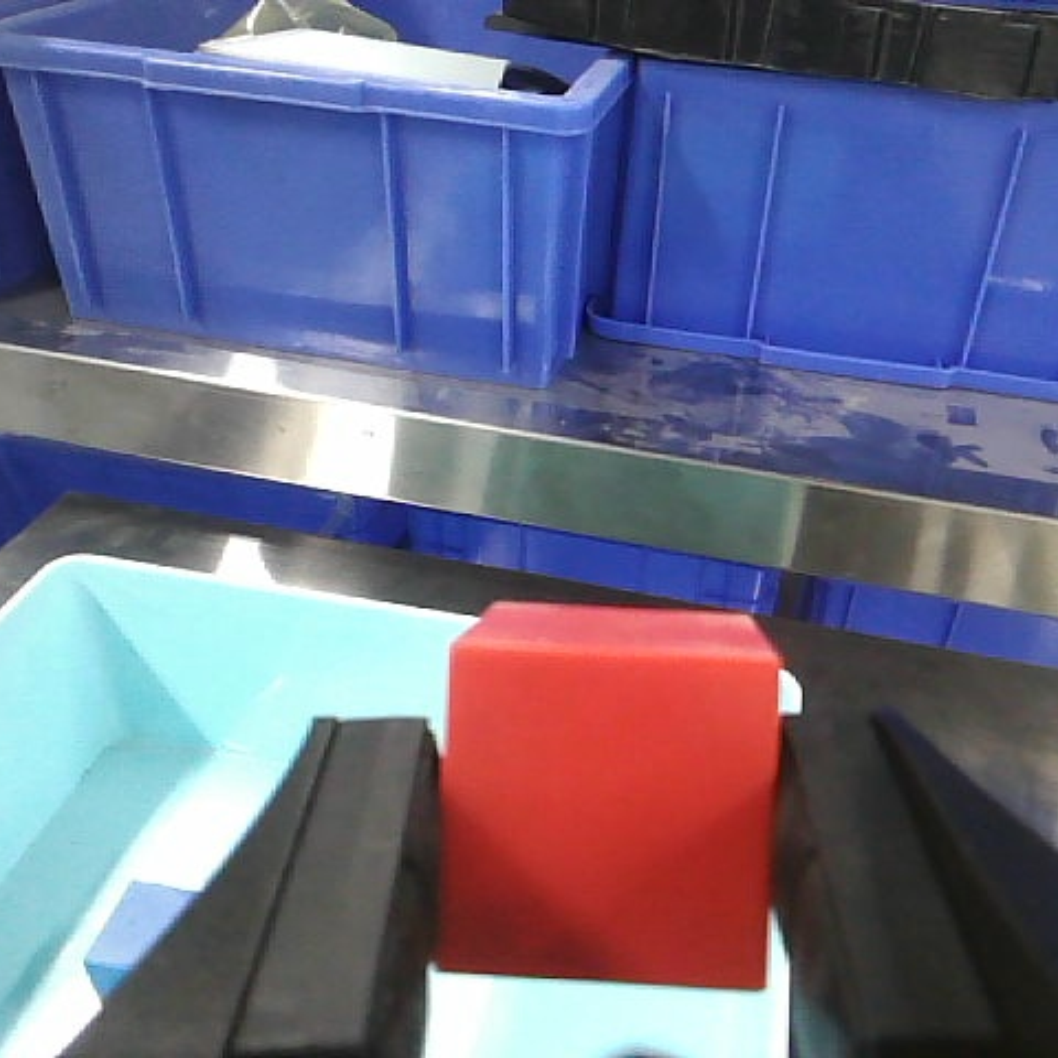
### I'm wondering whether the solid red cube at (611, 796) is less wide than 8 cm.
Yes.

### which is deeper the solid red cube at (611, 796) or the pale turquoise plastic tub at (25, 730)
The pale turquoise plastic tub.

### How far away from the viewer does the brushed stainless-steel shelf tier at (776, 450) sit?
58.3 cm.

